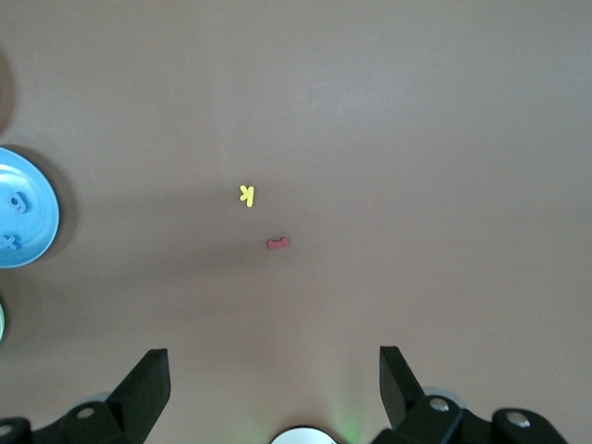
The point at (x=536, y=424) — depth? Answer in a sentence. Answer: Its depth is about 9.2 centimetres.
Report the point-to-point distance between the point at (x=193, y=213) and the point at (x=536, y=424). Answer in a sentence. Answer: It's about 56.3 centimetres.
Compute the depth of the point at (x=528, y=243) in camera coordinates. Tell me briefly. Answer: About 63.2 centimetres.
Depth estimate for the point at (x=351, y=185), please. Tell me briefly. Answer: Close to 59.6 centimetres.
